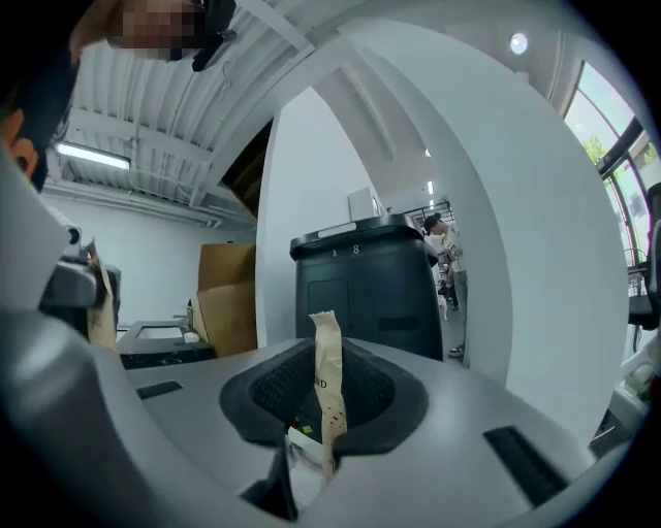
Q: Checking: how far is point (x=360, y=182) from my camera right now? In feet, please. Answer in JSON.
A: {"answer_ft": 7.5}
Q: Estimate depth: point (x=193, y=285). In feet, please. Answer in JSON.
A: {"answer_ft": 8.0}
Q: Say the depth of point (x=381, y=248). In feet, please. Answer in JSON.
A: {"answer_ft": 1.6}
